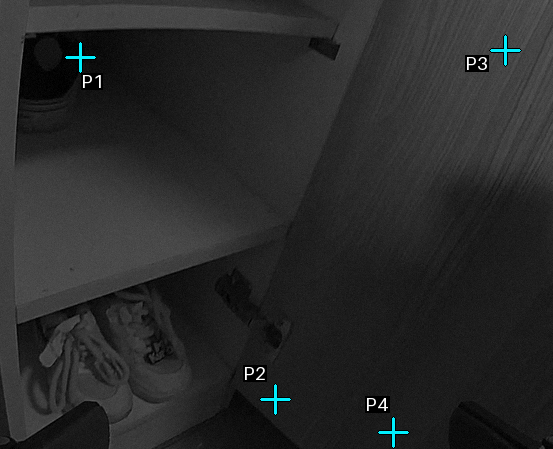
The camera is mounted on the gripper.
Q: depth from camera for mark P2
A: 559 mm
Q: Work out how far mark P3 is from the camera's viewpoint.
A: 320 mm
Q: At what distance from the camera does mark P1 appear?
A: 558 mm
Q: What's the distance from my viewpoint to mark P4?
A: 460 mm
